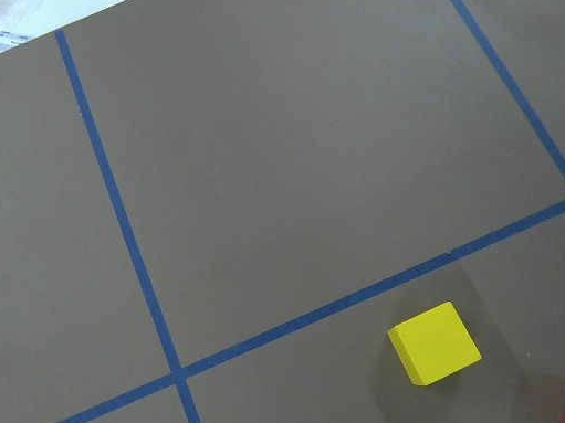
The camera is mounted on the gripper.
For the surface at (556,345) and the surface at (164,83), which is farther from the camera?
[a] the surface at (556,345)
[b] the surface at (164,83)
b
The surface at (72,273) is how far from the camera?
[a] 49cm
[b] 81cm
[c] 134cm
a
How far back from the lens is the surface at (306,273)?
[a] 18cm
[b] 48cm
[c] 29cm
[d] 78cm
b
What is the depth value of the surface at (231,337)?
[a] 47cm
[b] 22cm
a
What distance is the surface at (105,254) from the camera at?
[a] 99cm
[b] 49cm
b
